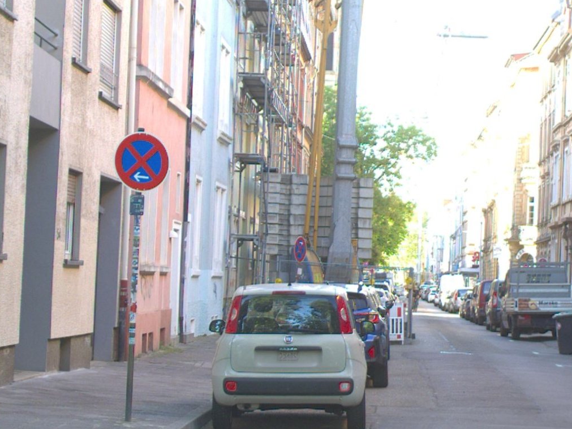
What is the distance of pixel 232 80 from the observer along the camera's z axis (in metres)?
45.5

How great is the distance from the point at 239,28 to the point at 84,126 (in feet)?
66.0

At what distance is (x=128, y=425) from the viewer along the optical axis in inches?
732

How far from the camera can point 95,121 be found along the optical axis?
2739 cm

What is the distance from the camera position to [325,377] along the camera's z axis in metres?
19.8

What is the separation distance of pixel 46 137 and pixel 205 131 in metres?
17.2

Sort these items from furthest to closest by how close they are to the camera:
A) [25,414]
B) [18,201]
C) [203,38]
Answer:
[203,38]
[18,201]
[25,414]

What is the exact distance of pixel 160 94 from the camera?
33.0m

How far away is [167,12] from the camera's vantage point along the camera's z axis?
110ft

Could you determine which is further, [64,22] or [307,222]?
[307,222]

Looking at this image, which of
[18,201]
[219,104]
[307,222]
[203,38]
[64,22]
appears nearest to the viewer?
[18,201]

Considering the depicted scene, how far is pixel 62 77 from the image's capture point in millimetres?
24853

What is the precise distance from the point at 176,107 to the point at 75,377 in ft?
33.5

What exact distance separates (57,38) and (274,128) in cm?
3321

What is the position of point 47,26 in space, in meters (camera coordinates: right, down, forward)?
(-2.89, -2.26, 23.47)

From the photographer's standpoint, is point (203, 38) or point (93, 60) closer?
point (93, 60)

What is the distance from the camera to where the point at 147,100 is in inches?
1269

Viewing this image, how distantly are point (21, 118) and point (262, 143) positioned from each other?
117 ft

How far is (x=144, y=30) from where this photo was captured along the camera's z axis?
3190 centimetres

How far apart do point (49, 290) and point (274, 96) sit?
28.7 m

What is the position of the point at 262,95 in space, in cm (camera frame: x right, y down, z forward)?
(-61, -313, 5168)

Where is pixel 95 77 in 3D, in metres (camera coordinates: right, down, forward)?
(-2.67, -1.91, 27.27)

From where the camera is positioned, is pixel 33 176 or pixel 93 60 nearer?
pixel 33 176
